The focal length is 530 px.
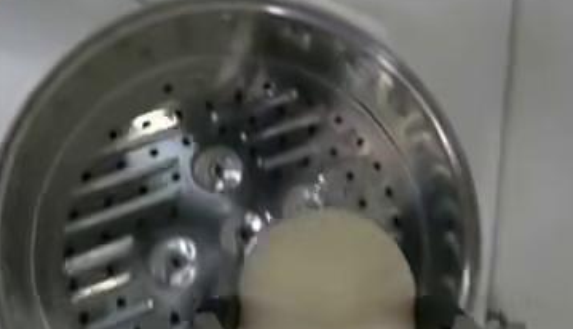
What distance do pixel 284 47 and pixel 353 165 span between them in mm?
103

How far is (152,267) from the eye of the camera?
1.179 ft

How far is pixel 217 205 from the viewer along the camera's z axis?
15.02 inches

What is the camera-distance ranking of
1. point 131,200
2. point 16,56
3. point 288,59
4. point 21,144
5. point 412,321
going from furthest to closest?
point 16,56 > point 288,59 > point 131,200 > point 21,144 > point 412,321

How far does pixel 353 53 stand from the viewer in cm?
37.7

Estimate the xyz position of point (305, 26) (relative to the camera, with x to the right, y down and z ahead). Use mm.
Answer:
(14, -95, 371)

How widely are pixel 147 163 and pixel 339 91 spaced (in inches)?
6.18

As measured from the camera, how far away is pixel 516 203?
0.575 m

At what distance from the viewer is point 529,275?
0.515 meters

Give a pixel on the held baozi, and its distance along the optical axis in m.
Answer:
[324,286], 0.226 m

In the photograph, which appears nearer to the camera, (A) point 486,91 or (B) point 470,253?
(B) point 470,253

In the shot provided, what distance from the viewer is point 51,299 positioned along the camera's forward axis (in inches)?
13.18

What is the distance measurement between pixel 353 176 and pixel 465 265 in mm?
112

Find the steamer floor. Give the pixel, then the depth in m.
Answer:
(120,224), 0.364 m

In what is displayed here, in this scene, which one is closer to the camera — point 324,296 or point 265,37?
point 324,296

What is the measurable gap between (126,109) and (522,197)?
421 millimetres

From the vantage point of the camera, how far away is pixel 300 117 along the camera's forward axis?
1.350 ft

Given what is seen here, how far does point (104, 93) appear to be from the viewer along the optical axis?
0.381 meters

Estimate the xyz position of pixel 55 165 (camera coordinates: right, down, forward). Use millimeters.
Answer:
(-156, 1, 362)
